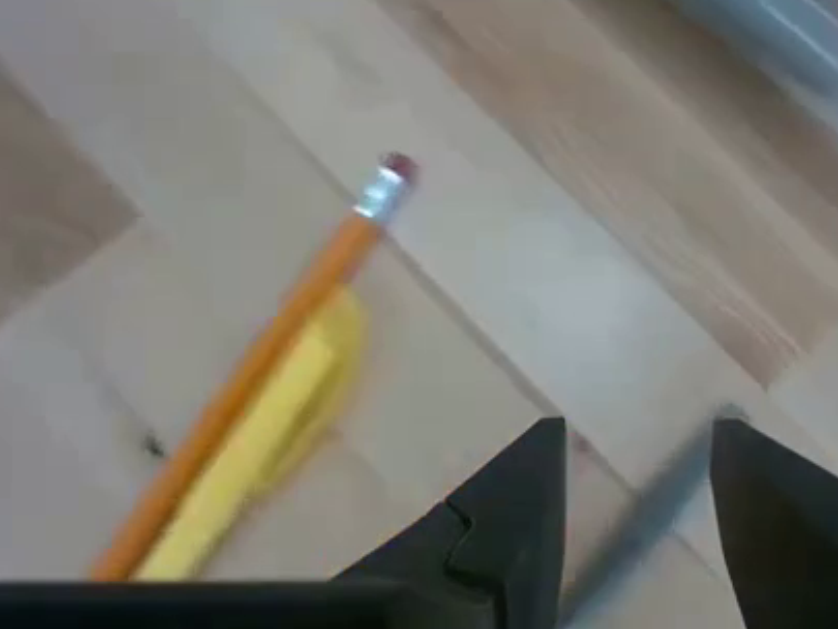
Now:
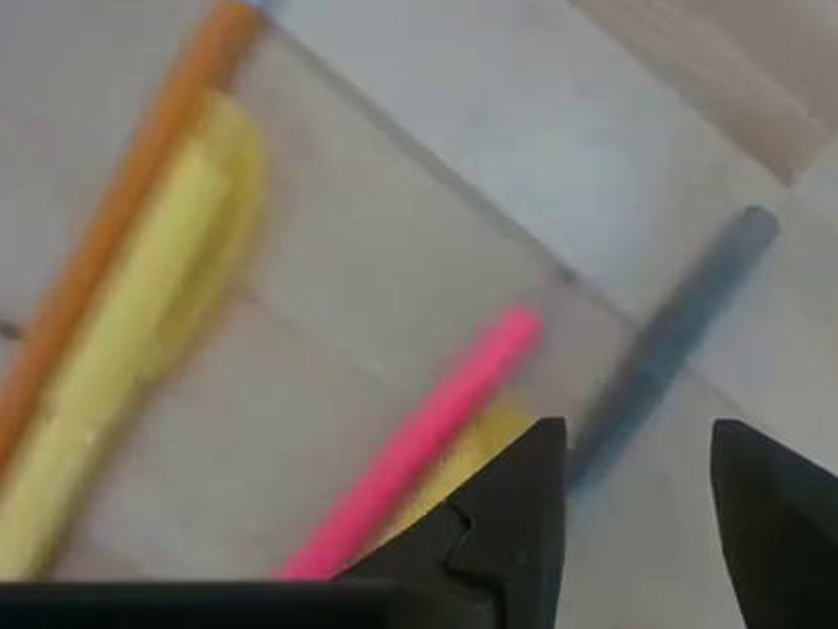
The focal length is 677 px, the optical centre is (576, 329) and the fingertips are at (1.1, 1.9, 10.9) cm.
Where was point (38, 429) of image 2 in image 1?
[167, 532]
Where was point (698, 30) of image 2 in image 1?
[706, 264]
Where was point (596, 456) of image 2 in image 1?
[596, 592]
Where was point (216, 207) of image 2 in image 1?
[322, 371]
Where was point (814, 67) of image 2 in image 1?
[793, 297]
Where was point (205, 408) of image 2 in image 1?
[295, 527]
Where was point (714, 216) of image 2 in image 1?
[704, 409]
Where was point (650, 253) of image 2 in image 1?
[651, 433]
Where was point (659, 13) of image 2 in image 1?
[677, 250]
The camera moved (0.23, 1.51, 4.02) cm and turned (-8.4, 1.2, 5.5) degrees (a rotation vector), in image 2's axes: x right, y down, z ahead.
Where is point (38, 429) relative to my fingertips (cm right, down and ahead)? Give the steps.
Match in image 1: (167, 532)
Lens distortion: small
Corrected for the turn = (167, 532) rotated by (8.4, -1.2, -5.5) degrees = (179, 467)
Parallax in x = 179 - 38 = 141 px
Pixels from centre = 179 - 576 = -397 px
Depth = (focal length · move right - pixels from centre · move ahead) / parallax = (677 · 0.23 - (-397) · 4.02) / 141 = (155.71 - (-1595.94)) / 141 = 1751.65 / 141 = 12.4 cm
Right of the camera ≈ -10.0 cm
Down from the camera ≈ 1.9 cm
From the fingertips = (right, down, depth) - fingertips = (-10.0, 1.9, 12.4) - (1.1, 1.9, 10.9) = (-11.1, 0.0, 1.5) cm
Between the fingers? no
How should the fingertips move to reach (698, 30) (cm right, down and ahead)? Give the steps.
Match in image 1: (706, 264)
Lens distortion: small
Corrected for the turn = (706, 264) rotated by (8.4, -1.2, -5.5) degrees = (683, 150)
Parallax in y = 150 - 30 = 120 px
Pixels from centre = 150 - 329 = -179 px
Depth = (focal length · move down - pixels from centre · move ahead) / parallax = (677 · 1.51 - (-179) · 4.02) / 120 = (1022.27 - (-719.58)) / 120 = 1741.85 / 120 = 14.5 cm
Right of the camera = (x - centre x) · depth / focal length = (698 - 576) · 14.5 / 677 = 2.6 cm
Down from the camera = (y - centre y) · depth / focal length = (30 - 329) · 14.5 / 677 = -6.4 cm
From the fingertips = (right, down, depth) - fingertips = (2.6, -6.4, 14.5) - (1.1, 1.9, 10.9) = (1.5, -8.3, 3.6) cm
Between the fingers? no
